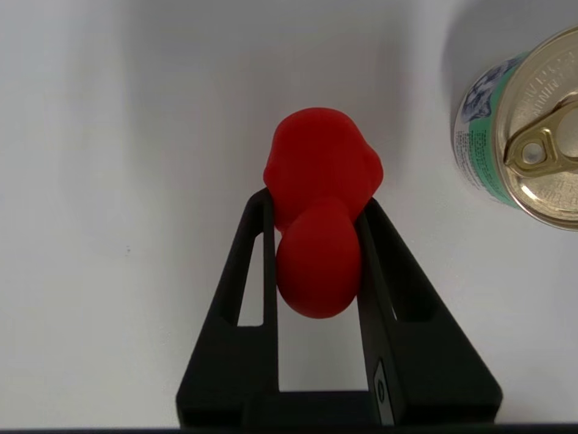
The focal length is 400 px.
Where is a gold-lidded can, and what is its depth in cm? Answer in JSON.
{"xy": [562, 138], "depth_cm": 13.2}
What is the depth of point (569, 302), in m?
0.180
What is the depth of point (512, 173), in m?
0.135
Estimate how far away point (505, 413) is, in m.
0.188
